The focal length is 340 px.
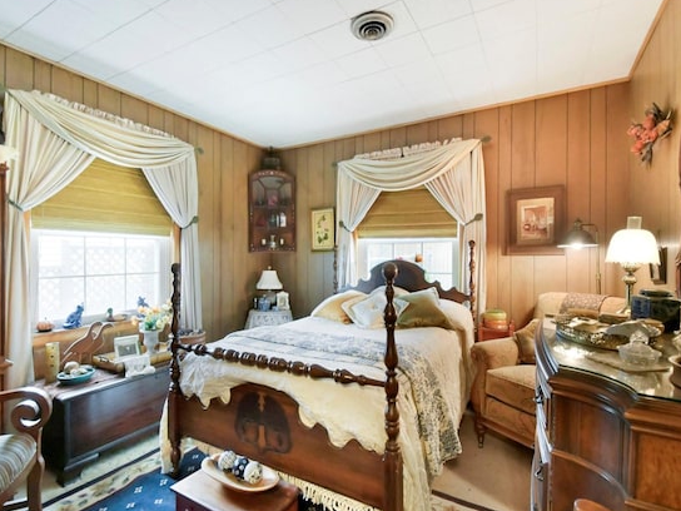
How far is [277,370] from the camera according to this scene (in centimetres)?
176

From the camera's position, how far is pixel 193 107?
339 cm

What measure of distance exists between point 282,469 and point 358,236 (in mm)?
2819

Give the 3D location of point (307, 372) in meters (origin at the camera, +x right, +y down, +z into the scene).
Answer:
(-0.16, 0.58, 1.67)

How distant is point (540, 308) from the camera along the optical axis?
3072 millimetres

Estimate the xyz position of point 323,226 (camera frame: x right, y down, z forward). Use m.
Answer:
(-0.22, -0.37, 4.37)

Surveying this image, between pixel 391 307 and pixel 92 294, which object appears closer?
pixel 391 307

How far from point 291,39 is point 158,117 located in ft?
5.78

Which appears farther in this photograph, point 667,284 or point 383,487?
point 667,284

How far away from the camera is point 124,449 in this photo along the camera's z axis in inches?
97.3

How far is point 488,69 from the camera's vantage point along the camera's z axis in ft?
9.12

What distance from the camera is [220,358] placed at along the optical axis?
6.50 ft

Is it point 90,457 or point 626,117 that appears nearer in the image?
point 90,457

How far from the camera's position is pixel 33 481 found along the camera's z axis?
168 centimetres

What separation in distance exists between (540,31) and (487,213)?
160cm

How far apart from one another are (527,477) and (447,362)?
2.80 feet

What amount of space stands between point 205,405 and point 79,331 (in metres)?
1.53

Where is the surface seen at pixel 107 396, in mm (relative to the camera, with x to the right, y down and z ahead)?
(-1594, 964, 2296)

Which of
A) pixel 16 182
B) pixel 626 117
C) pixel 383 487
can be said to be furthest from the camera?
pixel 626 117

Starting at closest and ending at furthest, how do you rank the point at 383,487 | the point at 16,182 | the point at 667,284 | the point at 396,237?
the point at 383,487
the point at 667,284
the point at 16,182
the point at 396,237

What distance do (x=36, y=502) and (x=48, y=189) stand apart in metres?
2.03

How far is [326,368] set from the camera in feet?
5.50

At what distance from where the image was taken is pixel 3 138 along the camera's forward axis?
2.14 m
